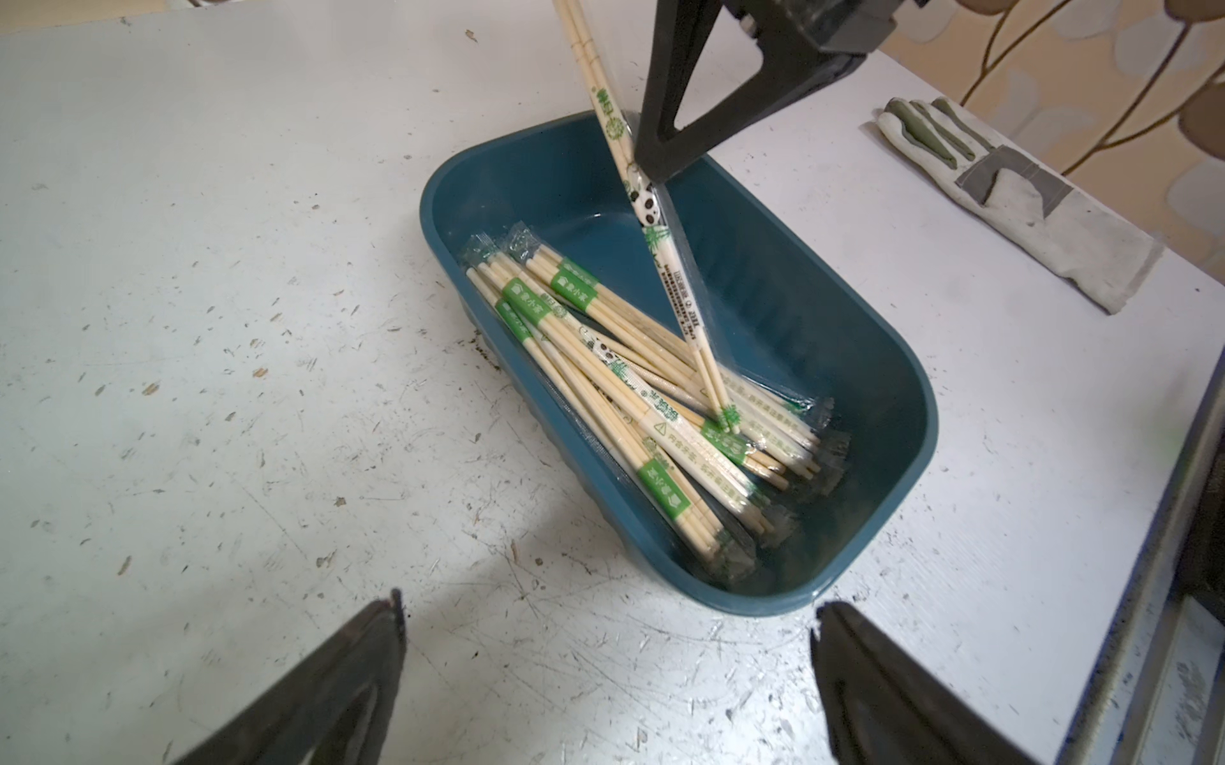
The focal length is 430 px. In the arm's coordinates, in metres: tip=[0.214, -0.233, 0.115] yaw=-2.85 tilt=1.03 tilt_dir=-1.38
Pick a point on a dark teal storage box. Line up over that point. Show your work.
Dark teal storage box: pixel (806, 336)
Spot straight below the gripper: (571, 641)
Gap right in the image ~ 0.128 m
Gap up in the image ~ 0.144 m
Image right, in the arm's axes = (cos(yaw), sin(yaw)) = (cos(-2.85), sin(-2.85)) = (-0.958, -0.287)
Image up, in the arm's axes = (-sin(yaw), cos(yaw)) = (0.287, -0.958)
Move = gap right * image right + gap up * image up = 0.128 * (-0.958, -0.287) + 0.144 * (0.287, -0.958) = (-0.081, -0.175) m
New position = tip + move = (0.214, -0.233) + (-0.081, -0.175) = (0.133, -0.408) m
Distance to move = sqrt((-0.081)**2 + (-0.175)**2) = 0.193 m
Lined up before the move (within 0.02 m)? 0.193 >= 0.02, so no
